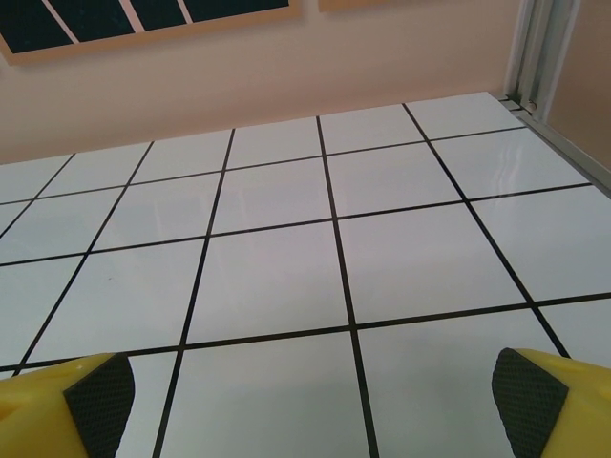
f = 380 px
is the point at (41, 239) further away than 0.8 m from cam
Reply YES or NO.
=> NO
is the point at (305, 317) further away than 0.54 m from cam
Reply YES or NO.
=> NO
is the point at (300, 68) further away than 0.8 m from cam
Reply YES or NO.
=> NO
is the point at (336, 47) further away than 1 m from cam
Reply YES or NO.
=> NO
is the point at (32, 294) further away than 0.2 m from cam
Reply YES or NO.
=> YES
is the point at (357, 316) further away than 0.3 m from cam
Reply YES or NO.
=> NO
